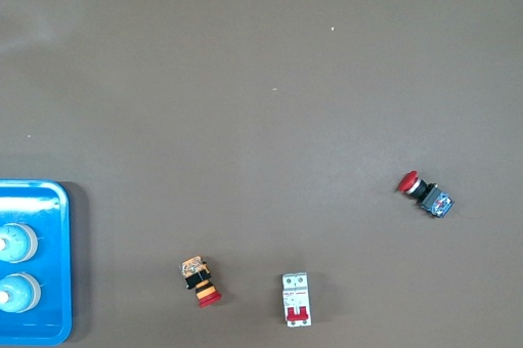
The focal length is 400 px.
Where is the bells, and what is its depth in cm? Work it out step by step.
Location: (12, 245)
Endpoints: (13, 223), (13, 262)
Apparent span = 262 - 223 = 39 px
Actual span ≈ 6.1 cm
Distance from the camera = focal length × actual span / apparent span = 400 × 6.1 / 39 = 62.6 cm
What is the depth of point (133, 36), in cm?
61.9
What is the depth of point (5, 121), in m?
0.64
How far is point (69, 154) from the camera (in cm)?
63.5
